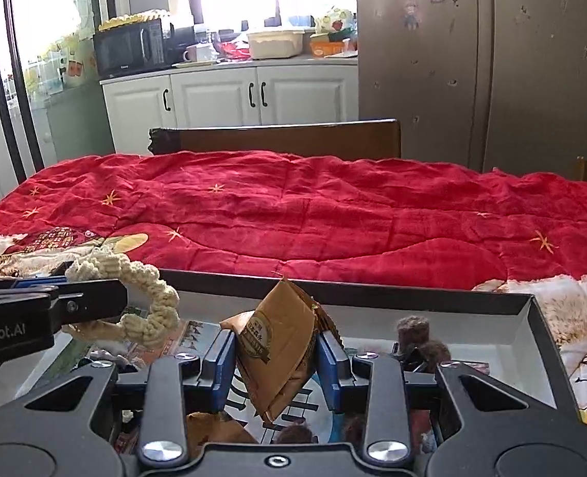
Query: Please estimate how far the dark open box near [532, 319] lies from the brown snack packet near [279, 350].
Result: 6.2 inches.
Query: Please tell me the depth of the point at [573, 348] as seen from the camera.
Result: 7.8 inches.
Query: Need depth of the point at [580, 276] from the camera.
Result: 10.0 inches.
Query: Straight-line distance, the point at [503, 240] to the point at [91, 115]?
Result: 86.6 inches.
Query: What distance is the brown snack packet near [279, 350] from the camera at?
Result: 5.1 inches.
Query: Under 3 inches from the camera, the dark open box near [532, 319]?
Result: No.
Query: What depth would a depth sensor at the camera report for the point at [10, 131]?
Result: 53.8 inches.
Query: Looking at this photo, what's the depth of the point at [503, 240]?
Result: 12.3 inches.
